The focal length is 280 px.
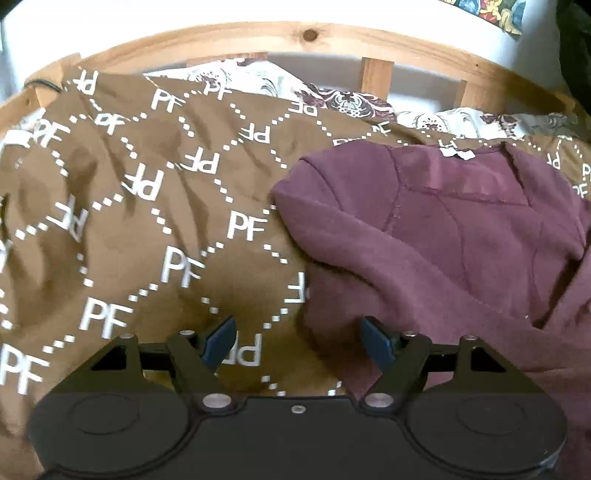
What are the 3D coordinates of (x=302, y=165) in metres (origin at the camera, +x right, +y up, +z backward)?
(0.003, 0.080, -0.240)

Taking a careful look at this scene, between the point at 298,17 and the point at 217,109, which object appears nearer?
the point at 217,109

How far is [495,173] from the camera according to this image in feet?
0.85

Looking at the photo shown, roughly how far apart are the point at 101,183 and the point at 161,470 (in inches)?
7.53

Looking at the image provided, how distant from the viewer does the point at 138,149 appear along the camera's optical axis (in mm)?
183

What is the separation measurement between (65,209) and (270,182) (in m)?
0.18

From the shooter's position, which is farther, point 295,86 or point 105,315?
point 295,86

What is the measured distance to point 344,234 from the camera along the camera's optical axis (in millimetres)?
195

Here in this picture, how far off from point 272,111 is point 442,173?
194 mm

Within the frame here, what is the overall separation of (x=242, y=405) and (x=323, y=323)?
0.14 meters

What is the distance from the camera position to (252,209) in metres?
0.24

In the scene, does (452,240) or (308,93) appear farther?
(308,93)

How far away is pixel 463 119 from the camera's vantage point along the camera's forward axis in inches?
13.61

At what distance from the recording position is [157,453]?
0.04m

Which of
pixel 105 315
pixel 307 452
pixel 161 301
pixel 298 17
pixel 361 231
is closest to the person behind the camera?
pixel 307 452

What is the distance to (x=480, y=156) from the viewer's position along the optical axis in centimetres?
27.2

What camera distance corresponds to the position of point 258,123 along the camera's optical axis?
0.27 m

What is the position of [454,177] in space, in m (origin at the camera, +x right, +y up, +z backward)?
(0.161, 0.080, -0.247)

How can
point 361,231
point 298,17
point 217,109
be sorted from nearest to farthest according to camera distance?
point 361,231, point 217,109, point 298,17

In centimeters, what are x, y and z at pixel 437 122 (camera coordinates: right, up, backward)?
(20.9, 19.8, -34.3)

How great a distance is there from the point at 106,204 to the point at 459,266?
28.1cm

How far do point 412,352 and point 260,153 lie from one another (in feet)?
0.75

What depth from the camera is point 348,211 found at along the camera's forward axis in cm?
21.7
